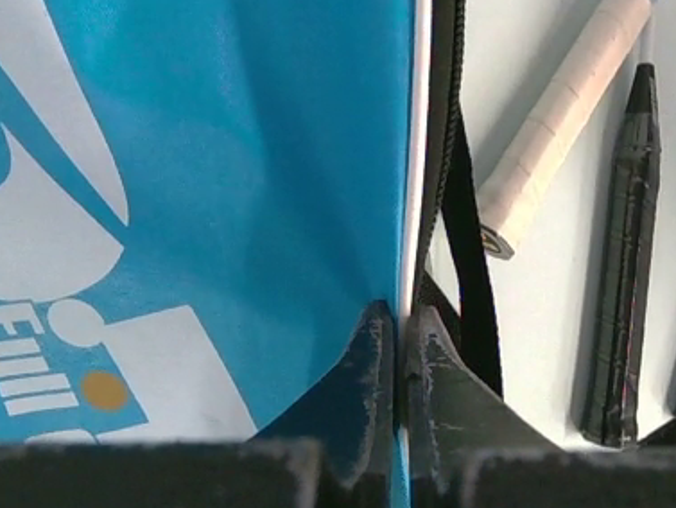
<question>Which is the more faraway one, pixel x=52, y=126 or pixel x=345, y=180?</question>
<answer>Pixel x=52, y=126.</answer>
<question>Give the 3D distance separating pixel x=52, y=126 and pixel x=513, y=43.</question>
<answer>22.3 centimeters.</answer>
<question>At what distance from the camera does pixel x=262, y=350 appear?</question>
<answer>18.0 centimeters.</answer>
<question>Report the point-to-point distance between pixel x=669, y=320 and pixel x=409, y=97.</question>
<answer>35.4 centimeters.</answer>
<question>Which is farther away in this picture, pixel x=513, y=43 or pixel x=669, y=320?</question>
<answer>Pixel x=669, y=320.</answer>
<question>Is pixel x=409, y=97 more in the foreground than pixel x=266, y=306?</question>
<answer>Yes.</answer>
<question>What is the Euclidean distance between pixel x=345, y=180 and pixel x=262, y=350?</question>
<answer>5.4 centimeters.</answer>
